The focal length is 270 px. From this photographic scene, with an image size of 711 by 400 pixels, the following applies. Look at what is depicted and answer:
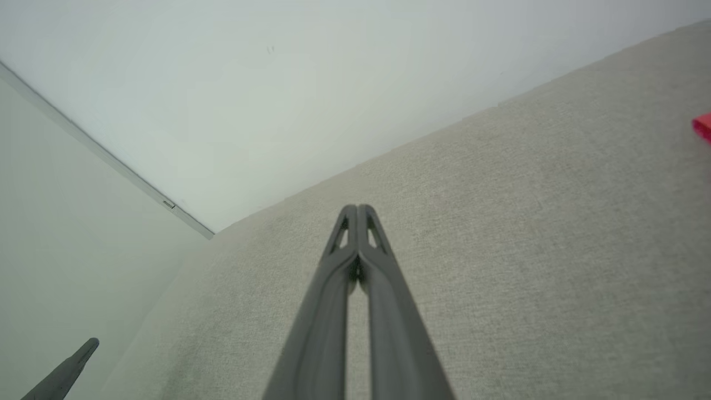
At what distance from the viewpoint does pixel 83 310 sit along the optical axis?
2.212 ft

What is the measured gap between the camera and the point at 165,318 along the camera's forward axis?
501 mm

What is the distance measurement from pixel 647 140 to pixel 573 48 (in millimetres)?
368

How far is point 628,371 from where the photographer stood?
140 mm

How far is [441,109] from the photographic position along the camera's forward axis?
0.590m

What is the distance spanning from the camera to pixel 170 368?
374 mm

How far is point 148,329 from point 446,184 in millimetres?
612

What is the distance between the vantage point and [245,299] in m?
0.384

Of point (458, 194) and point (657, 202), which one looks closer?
point (657, 202)

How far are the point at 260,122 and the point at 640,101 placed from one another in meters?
0.684

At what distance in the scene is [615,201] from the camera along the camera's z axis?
7.96 inches

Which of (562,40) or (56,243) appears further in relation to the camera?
(56,243)

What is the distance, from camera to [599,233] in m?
0.194

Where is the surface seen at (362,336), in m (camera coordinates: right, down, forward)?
(0.007, 0.123, 0.240)

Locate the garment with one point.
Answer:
[703, 126]

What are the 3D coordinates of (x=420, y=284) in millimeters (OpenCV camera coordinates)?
(60, 79, 245)

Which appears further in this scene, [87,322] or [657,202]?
[87,322]

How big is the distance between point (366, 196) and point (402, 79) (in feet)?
0.995
